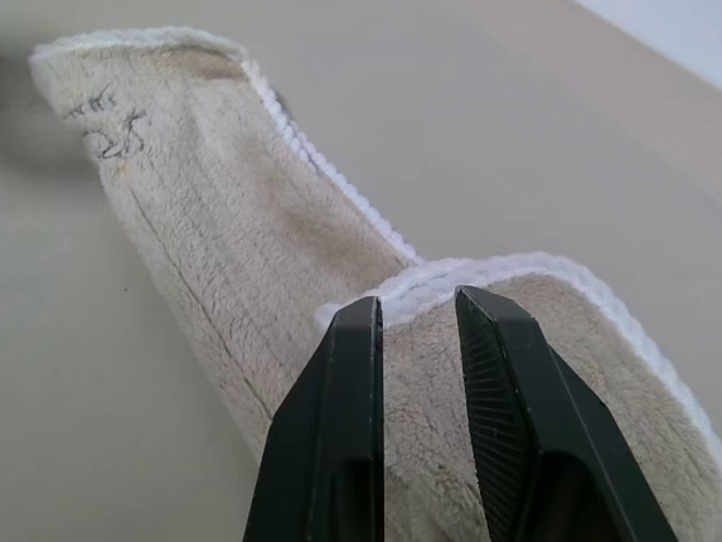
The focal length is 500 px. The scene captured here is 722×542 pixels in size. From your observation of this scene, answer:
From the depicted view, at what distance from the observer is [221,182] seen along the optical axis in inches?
7.66

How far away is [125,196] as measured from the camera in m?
0.193

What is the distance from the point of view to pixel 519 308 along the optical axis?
3.22 inches

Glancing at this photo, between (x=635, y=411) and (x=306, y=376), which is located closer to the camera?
(x=306, y=376)

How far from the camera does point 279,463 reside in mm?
60

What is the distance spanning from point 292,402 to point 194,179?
14.8cm

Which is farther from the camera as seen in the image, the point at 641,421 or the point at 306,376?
the point at 641,421

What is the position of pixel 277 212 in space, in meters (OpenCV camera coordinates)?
(-0.031, -0.022, 0.187)

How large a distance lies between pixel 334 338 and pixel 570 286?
8.7 centimetres

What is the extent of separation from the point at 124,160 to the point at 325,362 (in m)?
0.164

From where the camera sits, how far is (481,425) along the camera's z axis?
78 mm

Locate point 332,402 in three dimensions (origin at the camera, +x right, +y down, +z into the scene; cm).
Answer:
(-0.4, 1.7, 6.5)

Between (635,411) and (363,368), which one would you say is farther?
(635,411)

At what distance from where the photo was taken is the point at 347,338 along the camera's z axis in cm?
7.5

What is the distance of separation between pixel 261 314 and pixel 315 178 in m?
0.077

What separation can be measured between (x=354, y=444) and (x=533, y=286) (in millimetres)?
91

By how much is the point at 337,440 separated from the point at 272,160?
17.1cm

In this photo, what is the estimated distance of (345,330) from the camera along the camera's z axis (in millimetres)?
77

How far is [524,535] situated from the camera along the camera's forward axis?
0.063 m

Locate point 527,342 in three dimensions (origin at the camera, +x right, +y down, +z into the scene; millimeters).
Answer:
(25, 11, 72)

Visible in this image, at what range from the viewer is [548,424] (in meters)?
0.060
